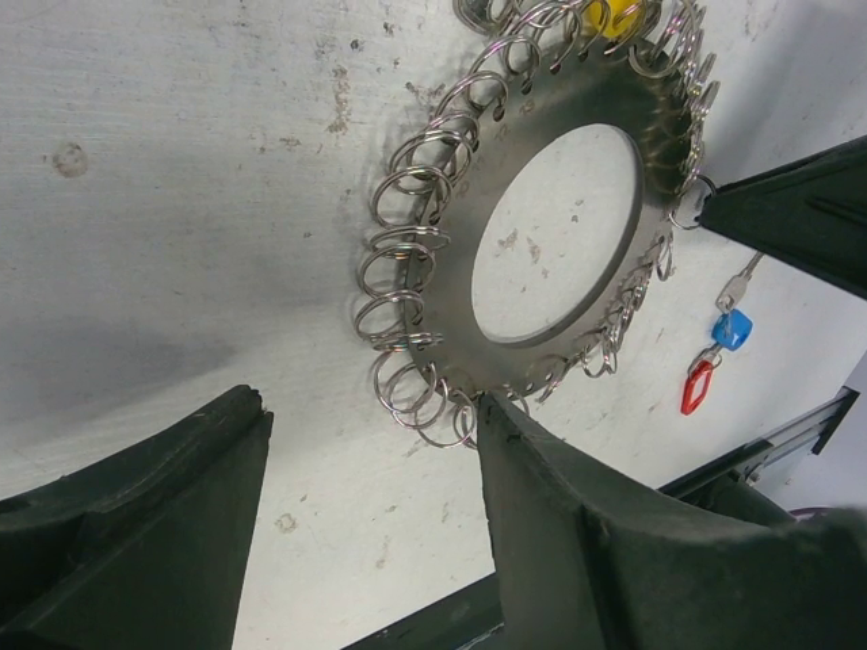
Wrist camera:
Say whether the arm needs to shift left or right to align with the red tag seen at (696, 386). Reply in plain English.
To grasp the red tag seen at (696, 386), the jaws have to slide right.
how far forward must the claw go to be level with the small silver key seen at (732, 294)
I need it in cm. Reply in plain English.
The axial distance from the jaws to the small silver key seen at (732, 294) is 14.8 cm.
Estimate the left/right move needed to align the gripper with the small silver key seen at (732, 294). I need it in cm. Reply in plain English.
The horizontal offset in the image from the tool tip to the small silver key seen at (732, 294) is 20.0 cm right.
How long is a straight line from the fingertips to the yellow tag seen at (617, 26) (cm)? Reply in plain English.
From the end effector fingertips to the yellow tag seen at (617, 26) it is 13.2 cm.
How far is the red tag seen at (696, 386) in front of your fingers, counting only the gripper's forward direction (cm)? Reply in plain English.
Counting only the direction the gripper points, the red tag seen at (696, 386) is ahead of the jaw tips by 13.1 cm.
